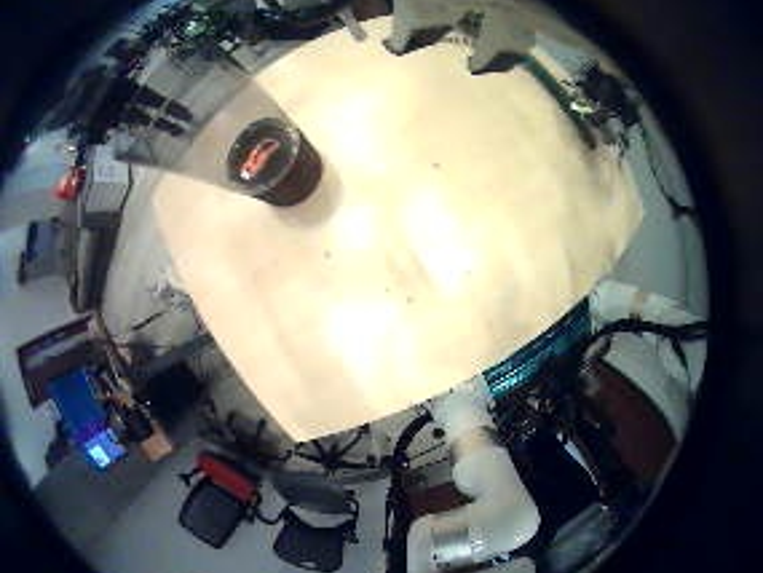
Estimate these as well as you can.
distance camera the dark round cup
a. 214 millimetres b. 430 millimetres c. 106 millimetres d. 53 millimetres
a

